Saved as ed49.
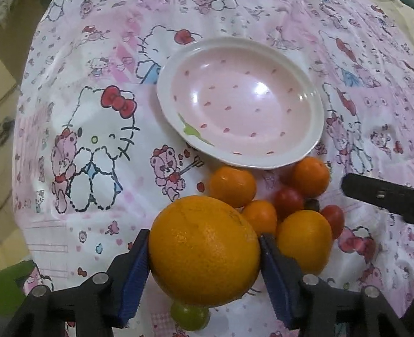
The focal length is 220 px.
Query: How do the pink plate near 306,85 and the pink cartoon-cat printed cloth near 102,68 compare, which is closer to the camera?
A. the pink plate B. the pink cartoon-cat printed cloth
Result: B
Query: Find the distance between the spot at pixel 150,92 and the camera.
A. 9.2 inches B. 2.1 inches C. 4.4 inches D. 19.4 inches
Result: A
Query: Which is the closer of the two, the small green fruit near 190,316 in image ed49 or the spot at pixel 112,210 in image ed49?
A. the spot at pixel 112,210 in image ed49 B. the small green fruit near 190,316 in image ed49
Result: B
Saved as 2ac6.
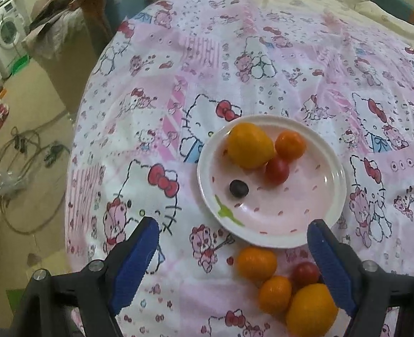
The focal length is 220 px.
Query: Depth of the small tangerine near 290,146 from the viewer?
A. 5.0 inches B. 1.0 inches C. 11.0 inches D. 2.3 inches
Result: C
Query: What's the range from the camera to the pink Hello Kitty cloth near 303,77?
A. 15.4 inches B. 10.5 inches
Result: A
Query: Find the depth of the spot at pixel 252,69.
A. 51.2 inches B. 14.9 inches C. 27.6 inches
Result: B
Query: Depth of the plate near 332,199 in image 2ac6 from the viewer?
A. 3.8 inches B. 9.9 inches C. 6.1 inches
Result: B
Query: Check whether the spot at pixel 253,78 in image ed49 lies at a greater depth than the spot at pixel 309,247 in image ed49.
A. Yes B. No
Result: A
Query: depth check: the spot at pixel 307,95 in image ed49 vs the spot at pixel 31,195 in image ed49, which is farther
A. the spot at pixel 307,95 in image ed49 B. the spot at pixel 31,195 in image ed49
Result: A
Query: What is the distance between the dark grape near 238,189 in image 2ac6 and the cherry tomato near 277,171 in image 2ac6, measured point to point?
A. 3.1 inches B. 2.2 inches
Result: B
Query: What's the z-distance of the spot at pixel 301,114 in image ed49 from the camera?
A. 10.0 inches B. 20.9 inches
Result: A
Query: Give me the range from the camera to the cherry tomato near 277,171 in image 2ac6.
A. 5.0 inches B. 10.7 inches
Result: B
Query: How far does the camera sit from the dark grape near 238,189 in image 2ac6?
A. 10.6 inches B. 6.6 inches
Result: A
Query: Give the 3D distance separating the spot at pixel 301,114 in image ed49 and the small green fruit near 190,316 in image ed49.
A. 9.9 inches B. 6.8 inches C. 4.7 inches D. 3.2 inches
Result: A
